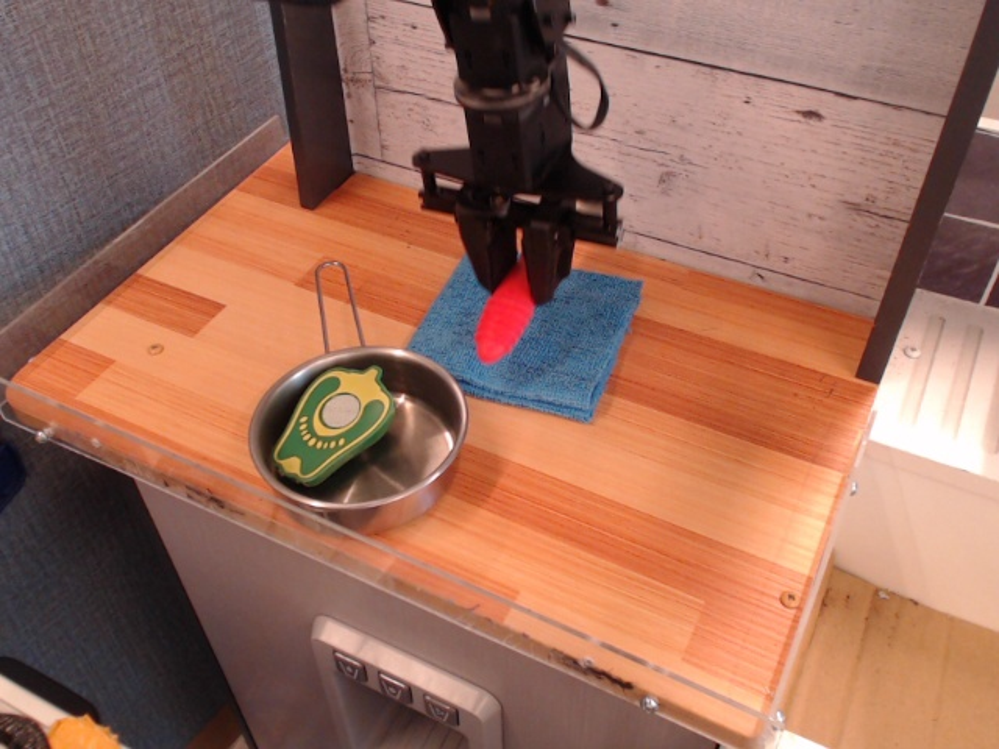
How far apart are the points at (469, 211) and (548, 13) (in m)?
0.098
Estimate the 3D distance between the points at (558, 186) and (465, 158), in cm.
5.1
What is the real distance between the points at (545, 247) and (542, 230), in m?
0.009
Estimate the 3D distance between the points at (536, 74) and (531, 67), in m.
0.007
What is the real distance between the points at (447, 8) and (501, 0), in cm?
2.5
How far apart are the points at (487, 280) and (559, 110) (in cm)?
8.8
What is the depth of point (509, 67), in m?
0.375
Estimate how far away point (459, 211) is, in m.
0.436
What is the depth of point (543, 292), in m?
0.447
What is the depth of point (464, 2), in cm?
36.9
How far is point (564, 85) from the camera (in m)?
0.416
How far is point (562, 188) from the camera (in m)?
0.410
